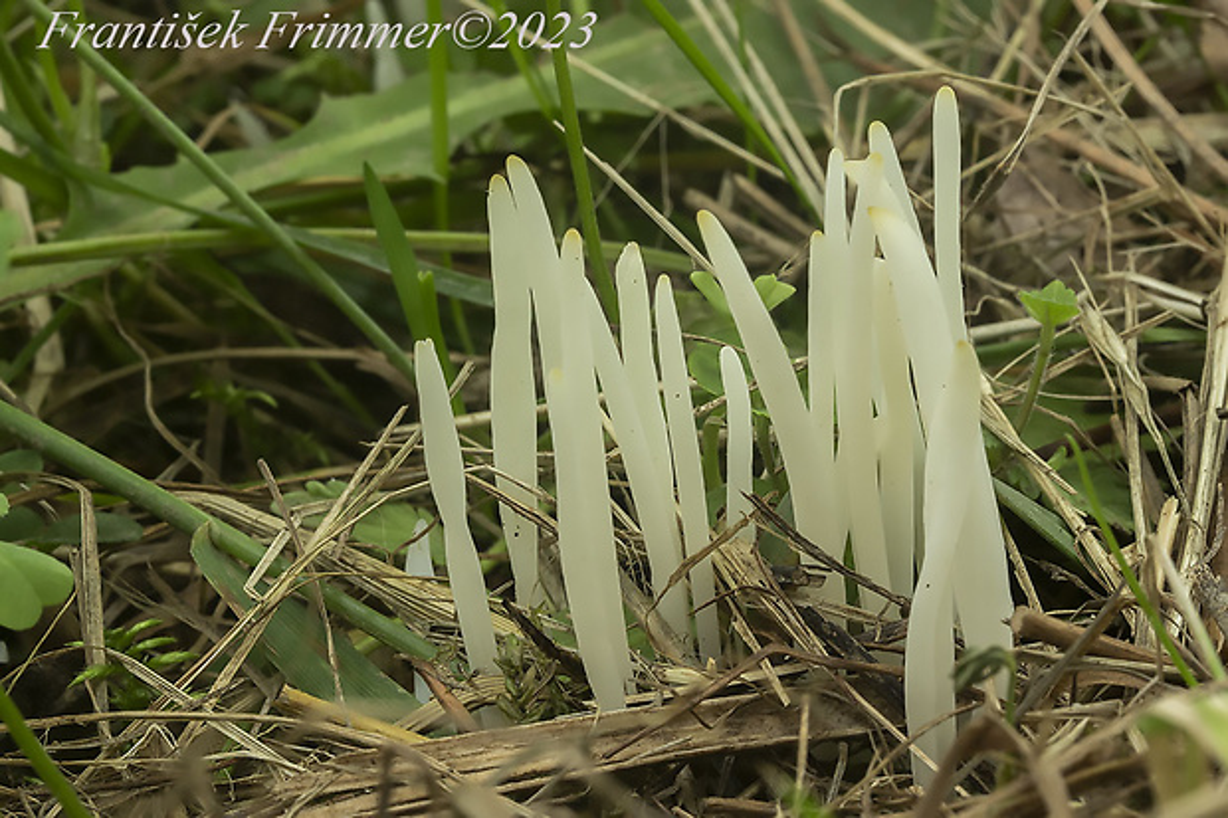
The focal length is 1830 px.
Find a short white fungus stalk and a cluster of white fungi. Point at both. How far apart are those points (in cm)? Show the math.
Short white fungus stalk: pixel (583, 492), depth ≈ 21.9 cm
Cluster of white fungi: pixel (826, 440), depth ≈ 23.0 cm
Difference in the image plane ≈ 3.1 cm
Depth difference = 23.0 - 21.9 = 1.1 cm
Total distance = sqrt(difference in the image plane^2 + depth difference^2) = sqrt(3.1^2 + 1.1^2) = 3.3 cm
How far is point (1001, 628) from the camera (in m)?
0.214
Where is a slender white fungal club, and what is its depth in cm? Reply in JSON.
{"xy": [454, 510], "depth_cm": 22.8}
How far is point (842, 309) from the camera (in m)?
0.221
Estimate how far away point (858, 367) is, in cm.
22.2
